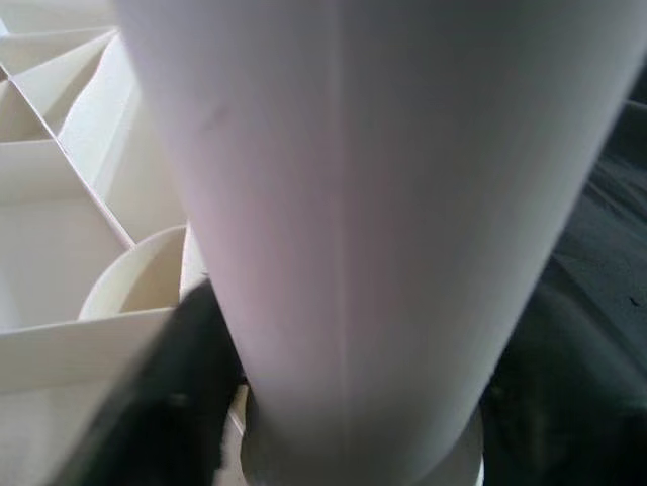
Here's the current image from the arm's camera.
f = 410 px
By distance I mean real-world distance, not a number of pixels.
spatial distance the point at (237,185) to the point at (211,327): 2.4 centimeters
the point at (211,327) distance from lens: 6.4 centimeters
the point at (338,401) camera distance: 5.5 centimeters
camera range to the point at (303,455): 6.2 centimeters
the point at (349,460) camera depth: 6.0 centimeters
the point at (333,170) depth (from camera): 4.6 centimeters
